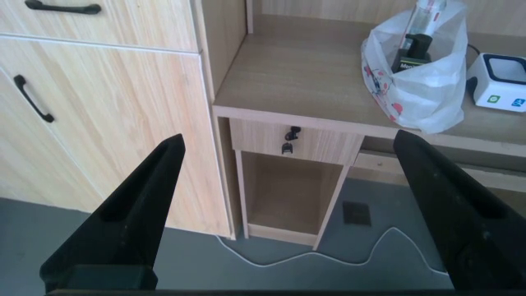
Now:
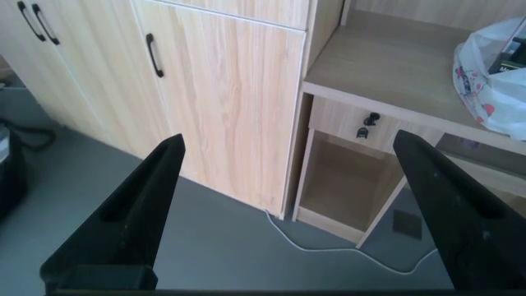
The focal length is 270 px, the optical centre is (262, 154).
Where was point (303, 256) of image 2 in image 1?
[262, 273]
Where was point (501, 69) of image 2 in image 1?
[402, 65]
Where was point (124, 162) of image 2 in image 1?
[42, 216]
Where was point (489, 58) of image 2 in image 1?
[392, 52]
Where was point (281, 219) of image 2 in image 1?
[233, 239]
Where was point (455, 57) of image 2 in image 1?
[362, 55]
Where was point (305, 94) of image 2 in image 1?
[219, 117]
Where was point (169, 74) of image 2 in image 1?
[60, 117]
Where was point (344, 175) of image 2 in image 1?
[288, 180]
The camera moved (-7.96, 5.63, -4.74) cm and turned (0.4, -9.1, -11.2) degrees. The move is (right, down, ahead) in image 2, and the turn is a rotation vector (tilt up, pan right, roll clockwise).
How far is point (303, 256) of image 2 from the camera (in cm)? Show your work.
Match in image 1: (262, 273)
Lens distortion: small
Corrected for the turn = (262, 273) rotated by (-0.4, 9.1, 11.2) degrees = (281, 278)
Shift in x = 281 - 303 = -22 px
Pixels from centre = 281 - 262 = 19 px
Depth = (focal length · move right - pixels from centre · move ahead) / shift = (270 · (-7.96) - 19 · (-4.74)) / (-22) = (-2149.2 - (-90.06)) / (-22) = -2059.14 / (-22) = 93.6 cm
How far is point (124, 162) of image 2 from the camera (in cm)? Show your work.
Match in image 1: (42, 216)
Lens distortion: small
Corrected for the turn = (42, 216) rotated by (-0.4, 9.1, 11.2) degrees = (98, 176)
Shift in x = 98 - 124 = -26 px
Pixels from centre = 98 - 262 = -164 px
Depth = (focal length · move right - pixels from centre · move ahead) / shift = (270 · (-7.96) - (-164) · (-4.74)) / (-26) = (-2149.2 - 777.36) / (-26) = -2926.56 / (-26) = 112.6 cm
